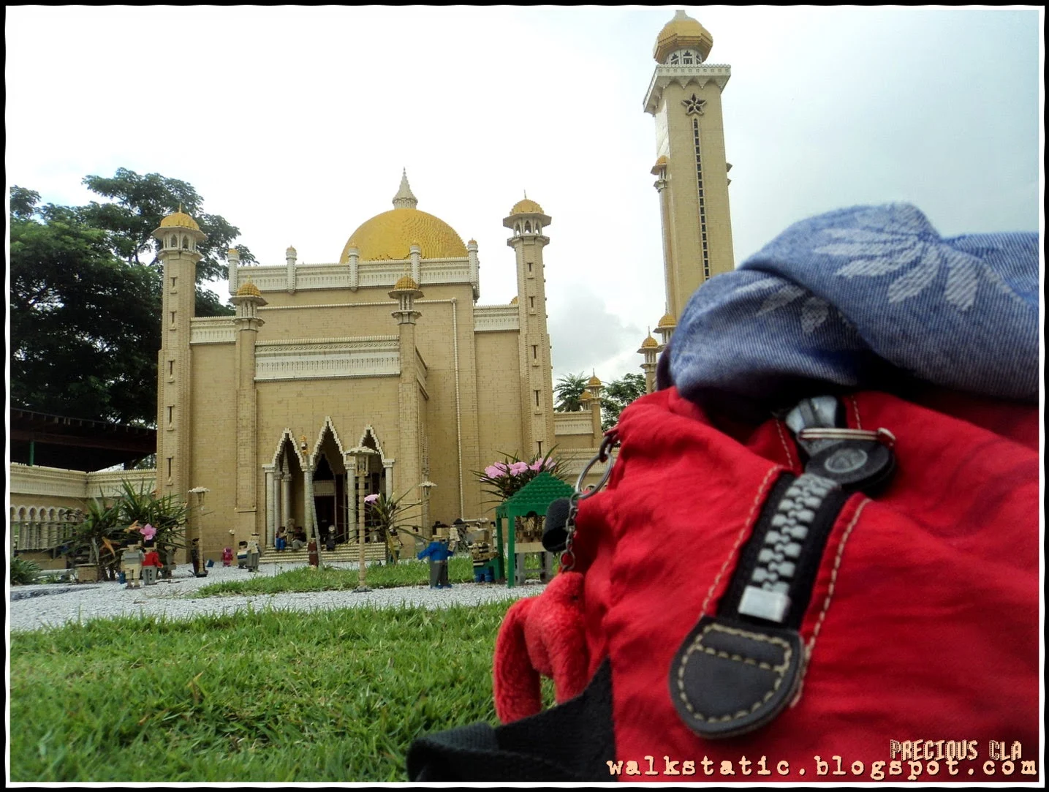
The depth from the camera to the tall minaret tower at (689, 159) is 174.0 in.
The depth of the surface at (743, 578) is 19.2 in.
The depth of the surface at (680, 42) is 174.9 in.
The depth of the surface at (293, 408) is 155.5 in.
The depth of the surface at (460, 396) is 171.1 in.
